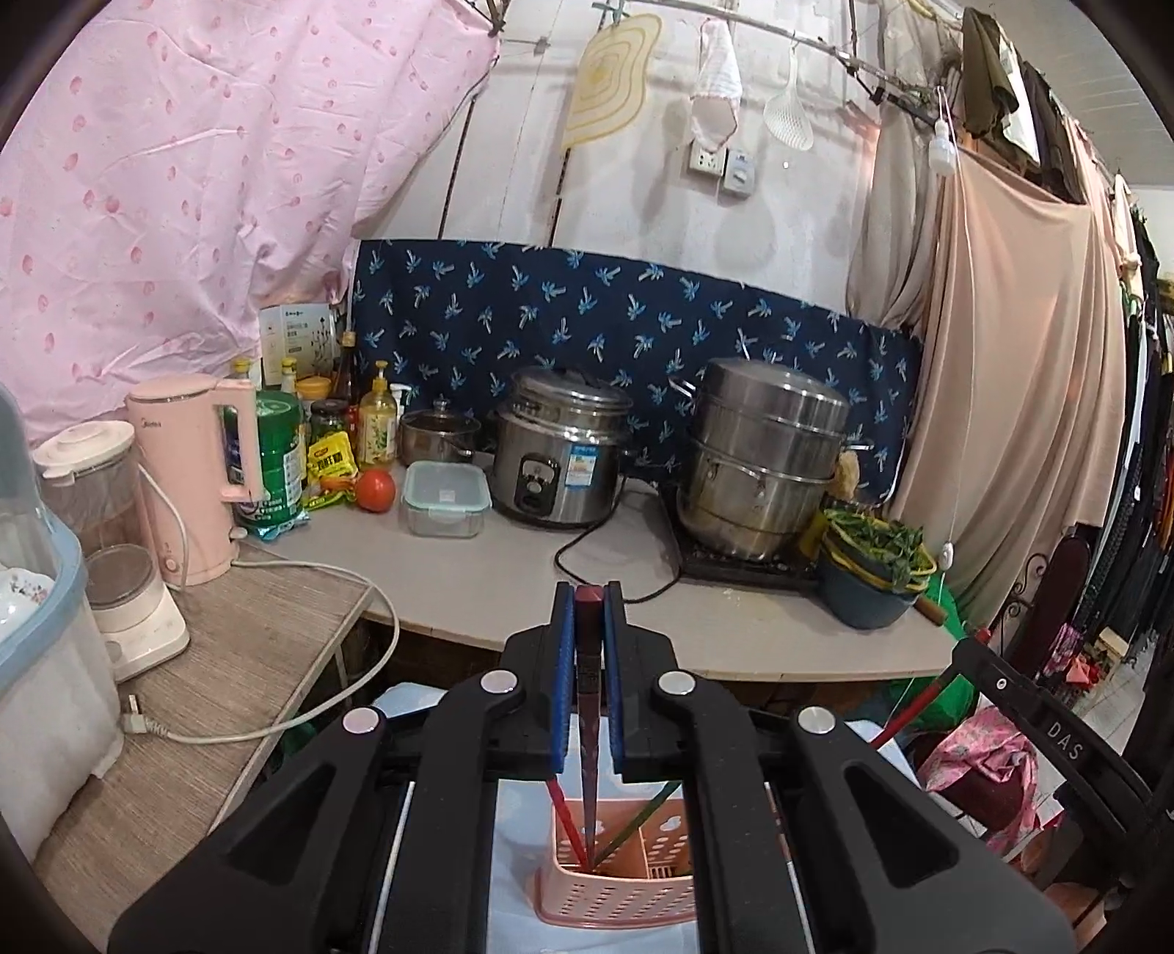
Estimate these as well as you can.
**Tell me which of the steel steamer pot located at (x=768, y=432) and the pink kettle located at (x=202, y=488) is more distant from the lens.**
the steel steamer pot

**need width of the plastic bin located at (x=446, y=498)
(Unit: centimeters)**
~14.7 cm

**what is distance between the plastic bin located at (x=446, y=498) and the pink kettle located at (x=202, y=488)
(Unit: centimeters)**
~39.2 cm

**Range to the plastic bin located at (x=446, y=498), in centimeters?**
~70.8 cm

